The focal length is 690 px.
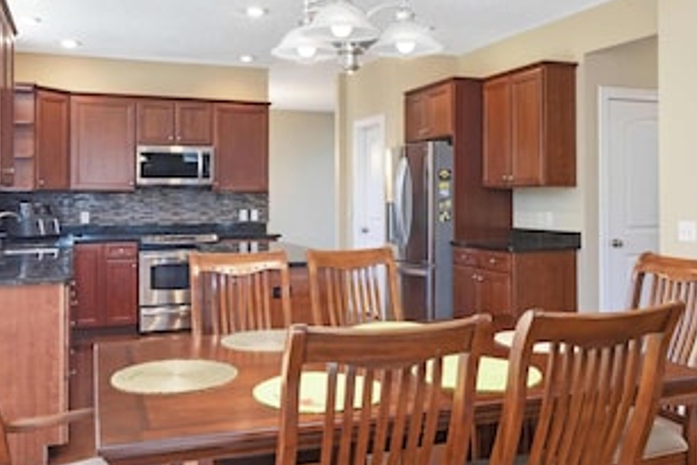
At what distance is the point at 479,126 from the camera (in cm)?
582

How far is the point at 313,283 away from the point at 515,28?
369 cm

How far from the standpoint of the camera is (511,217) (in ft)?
19.7

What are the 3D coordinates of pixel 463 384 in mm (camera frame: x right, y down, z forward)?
(241, 315, 1467)

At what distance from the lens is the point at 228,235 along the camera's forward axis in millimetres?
6964

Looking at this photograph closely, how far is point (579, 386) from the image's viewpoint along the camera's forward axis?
5.23 feet

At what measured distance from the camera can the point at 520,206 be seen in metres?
5.92

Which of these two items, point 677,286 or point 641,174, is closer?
point 677,286

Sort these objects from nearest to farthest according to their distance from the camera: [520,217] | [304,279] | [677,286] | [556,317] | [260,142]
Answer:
[556,317], [677,286], [304,279], [520,217], [260,142]

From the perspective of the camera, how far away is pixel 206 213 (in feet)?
23.9

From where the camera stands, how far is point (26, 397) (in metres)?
3.23

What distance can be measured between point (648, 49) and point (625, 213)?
1273 mm

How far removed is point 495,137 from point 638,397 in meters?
4.20

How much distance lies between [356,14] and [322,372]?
46.9 inches

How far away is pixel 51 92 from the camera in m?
6.39

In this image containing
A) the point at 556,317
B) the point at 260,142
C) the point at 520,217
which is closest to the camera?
the point at 556,317

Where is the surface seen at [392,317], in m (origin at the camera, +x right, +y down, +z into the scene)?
(0.19, 0.36, 2.97)

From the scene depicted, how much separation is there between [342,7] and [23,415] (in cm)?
239

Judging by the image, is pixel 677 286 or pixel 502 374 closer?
pixel 502 374

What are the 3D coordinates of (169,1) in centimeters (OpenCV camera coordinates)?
(-128, -166, 489)

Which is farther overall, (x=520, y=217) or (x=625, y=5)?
(x=520, y=217)

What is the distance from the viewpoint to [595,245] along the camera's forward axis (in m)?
5.19

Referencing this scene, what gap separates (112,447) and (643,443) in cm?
121
